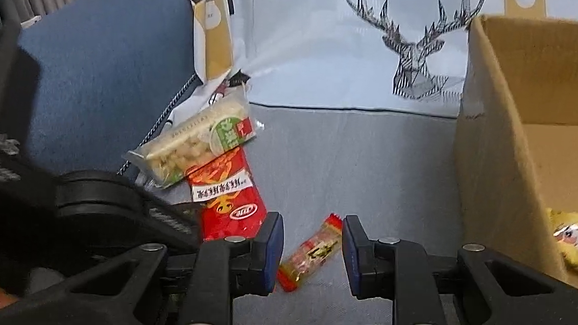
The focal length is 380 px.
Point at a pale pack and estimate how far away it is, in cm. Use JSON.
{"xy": [194, 144], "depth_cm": 33.7}
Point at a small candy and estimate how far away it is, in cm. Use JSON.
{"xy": [312, 251], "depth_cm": 26.3}
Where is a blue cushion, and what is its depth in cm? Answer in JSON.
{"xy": [113, 57], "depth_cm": 31.9}
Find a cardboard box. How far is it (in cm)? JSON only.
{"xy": [496, 149], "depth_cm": 18.9}
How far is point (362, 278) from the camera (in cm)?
9.0
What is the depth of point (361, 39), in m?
0.495
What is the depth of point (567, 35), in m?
0.254
